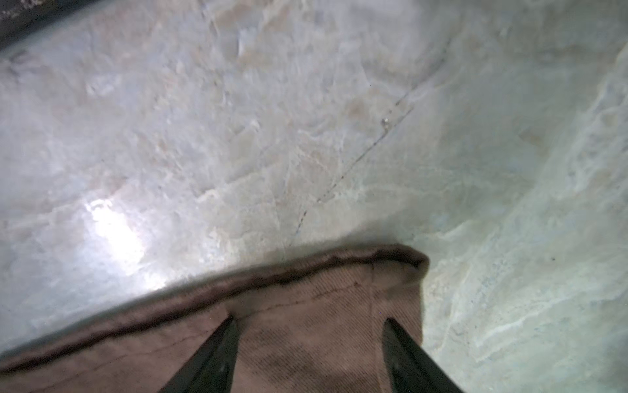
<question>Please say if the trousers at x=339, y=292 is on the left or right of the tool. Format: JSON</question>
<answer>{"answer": "right"}</answer>
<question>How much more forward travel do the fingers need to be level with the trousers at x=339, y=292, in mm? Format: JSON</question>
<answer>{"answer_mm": 12}</answer>
